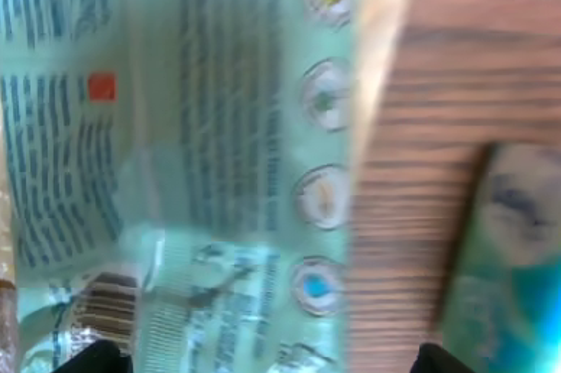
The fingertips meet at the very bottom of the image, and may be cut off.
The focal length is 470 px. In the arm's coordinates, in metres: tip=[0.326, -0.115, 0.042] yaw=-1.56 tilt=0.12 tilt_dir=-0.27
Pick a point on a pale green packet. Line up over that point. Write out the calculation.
Pale green packet: at (187, 158)
Spot straight below the gripper: (253, 341)
Offset right in the image ≈ -0.013 m
Offset up in the image ≈ 0.041 m
Image right, in the arm's axes = (cos(yaw), sin(yaw)) = (cos(-1.56), sin(-1.56)) = (0.011, -1.000)
Image up, in the arm's axes = (-sin(yaw), cos(yaw)) = (1.000, 0.011)
Move = offset right * image right + offset up * image up = -0.013 * (0.011, -1.000) + 0.041 * (1.000, 0.011) = (0.041, 0.013) m
Goal = tip + move = (0.326, -0.115) + (0.041, 0.013) = (0.367, -0.102) m
Distance to move = sqrt(0.041^2 + 0.013^2) = 0.043 m
Lined up already (within 0.02 m)? 0.043 >= 0.02, so no
